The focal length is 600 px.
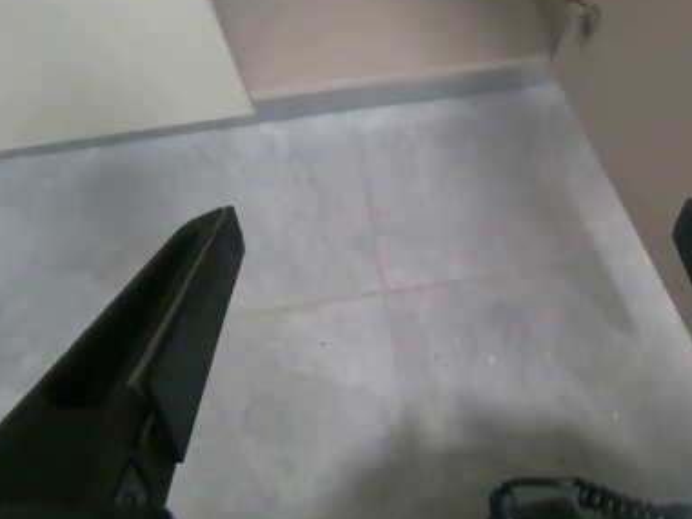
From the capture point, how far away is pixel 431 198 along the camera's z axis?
30.88 inches

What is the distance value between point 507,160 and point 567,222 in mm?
117

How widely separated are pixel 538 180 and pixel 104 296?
577 mm

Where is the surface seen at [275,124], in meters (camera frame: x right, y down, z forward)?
(-0.094, -0.182, 0.820)

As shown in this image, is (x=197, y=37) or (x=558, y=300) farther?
(x=558, y=300)

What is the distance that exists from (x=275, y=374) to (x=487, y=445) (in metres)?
0.266

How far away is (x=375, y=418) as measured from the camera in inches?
27.74

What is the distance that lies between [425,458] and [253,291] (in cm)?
29.1

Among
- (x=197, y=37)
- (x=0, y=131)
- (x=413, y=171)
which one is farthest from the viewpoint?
(x=413, y=171)

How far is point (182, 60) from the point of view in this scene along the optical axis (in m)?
0.607

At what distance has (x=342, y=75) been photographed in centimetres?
68.7

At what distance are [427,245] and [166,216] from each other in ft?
1.108

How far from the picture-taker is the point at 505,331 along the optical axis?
0.724 metres

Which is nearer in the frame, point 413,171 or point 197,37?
point 197,37

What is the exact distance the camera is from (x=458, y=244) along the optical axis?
763 mm

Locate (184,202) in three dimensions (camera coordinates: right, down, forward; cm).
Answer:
(-20.7, -7.4, 79.9)

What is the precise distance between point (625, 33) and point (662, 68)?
0.063 metres

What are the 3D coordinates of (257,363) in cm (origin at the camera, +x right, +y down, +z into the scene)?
(-10.5, 12.6, 73.2)

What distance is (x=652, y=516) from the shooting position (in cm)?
44.3

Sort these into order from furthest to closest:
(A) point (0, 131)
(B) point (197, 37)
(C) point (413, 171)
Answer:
(C) point (413, 171) > (A) point (0, 131) > (B) point (197, 37)

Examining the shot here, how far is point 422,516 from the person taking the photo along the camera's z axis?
673mm

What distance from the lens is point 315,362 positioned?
728 mm
